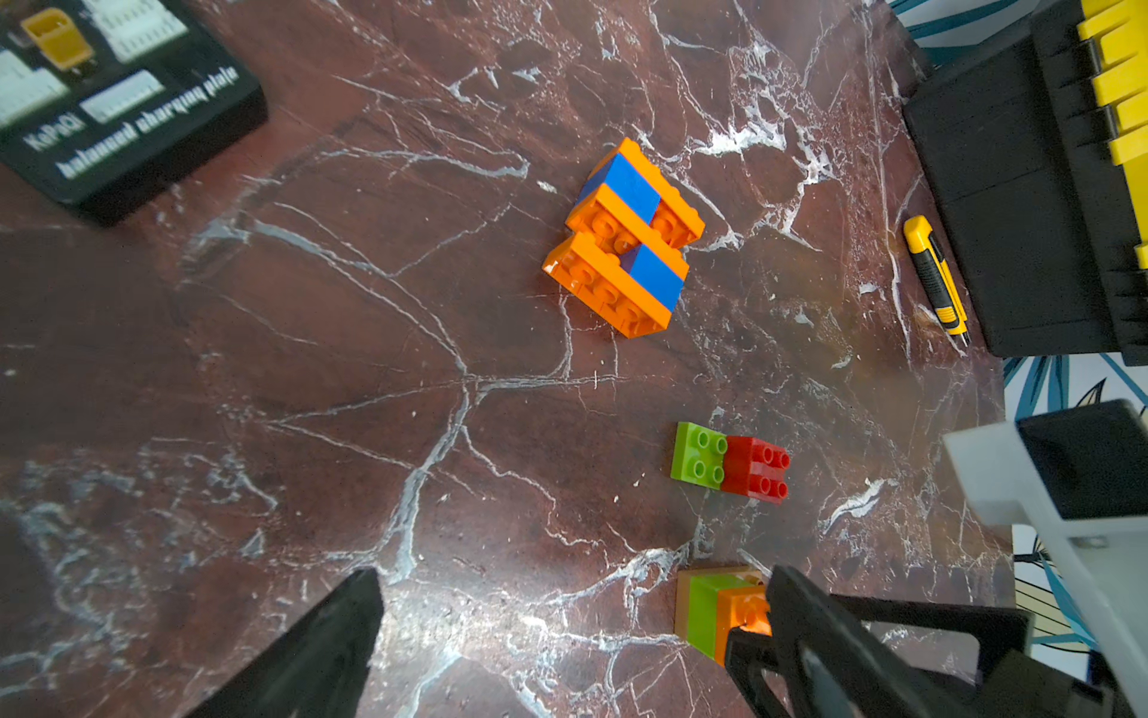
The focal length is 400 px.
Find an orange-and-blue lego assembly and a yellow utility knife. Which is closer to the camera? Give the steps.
Orange-and-blue lego assembly: pixel (623, 267), depth ~ 20.2 cm
Yellow utility knife: pixel (927, 252), depth ~ 41.5 cm
Comparison: 20.2 < 41.5
Answer: orange-and-blue lego assembly
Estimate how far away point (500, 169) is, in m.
0.200
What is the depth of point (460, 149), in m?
0.191
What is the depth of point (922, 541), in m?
0.384
